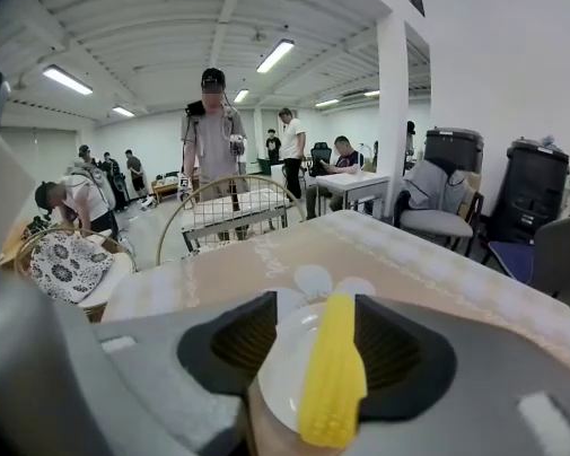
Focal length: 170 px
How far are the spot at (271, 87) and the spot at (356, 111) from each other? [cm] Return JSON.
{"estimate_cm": 283.8}
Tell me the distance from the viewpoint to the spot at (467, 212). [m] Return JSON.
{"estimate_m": 0.681}
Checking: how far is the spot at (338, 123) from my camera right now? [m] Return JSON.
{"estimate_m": 5.055}
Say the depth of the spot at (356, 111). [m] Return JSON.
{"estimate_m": 4.479}
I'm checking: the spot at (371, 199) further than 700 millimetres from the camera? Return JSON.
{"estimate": true}
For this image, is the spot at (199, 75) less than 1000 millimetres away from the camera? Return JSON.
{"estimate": false}
